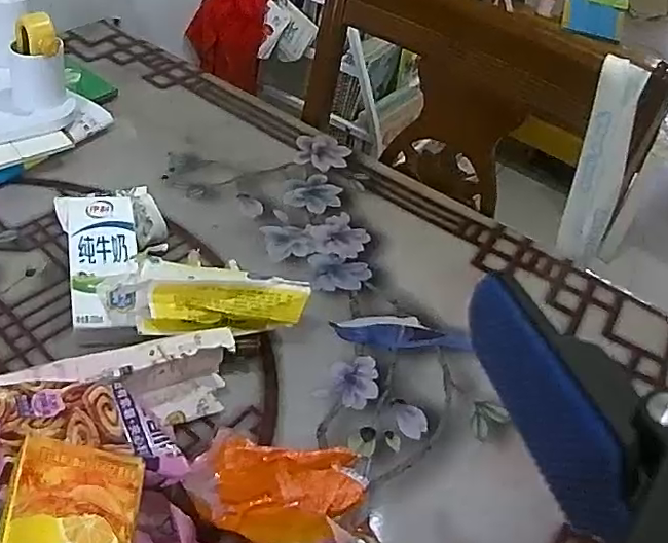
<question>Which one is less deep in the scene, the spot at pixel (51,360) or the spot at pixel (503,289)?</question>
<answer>the spot at pixel (503,289)</answer>
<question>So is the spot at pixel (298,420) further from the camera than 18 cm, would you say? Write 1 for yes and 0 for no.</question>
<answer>1</answer>
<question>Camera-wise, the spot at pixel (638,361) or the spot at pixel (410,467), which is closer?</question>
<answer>the spot at pixel (410,467)</answer>
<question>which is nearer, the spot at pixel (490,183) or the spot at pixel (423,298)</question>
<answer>the spot at pixel (423,298)</answer>
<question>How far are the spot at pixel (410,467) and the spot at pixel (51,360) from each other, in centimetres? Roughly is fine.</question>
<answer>27 cm</answer>
